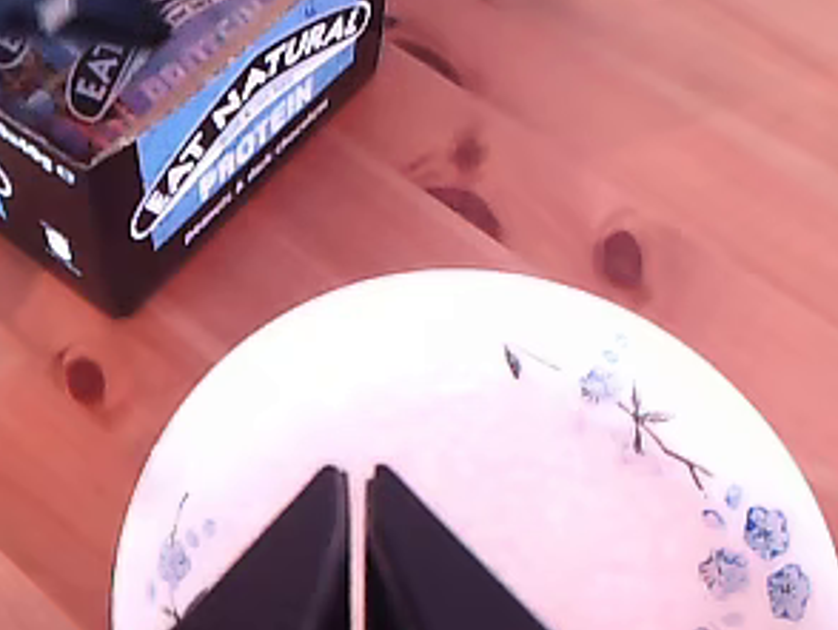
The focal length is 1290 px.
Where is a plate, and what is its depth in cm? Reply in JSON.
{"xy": [349, 400], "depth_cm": 39.5}
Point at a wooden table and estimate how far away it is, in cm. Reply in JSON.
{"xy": [773, 86], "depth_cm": 48.8}
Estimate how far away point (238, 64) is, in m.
0.38
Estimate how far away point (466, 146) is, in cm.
46.8
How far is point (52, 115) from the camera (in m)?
0.39
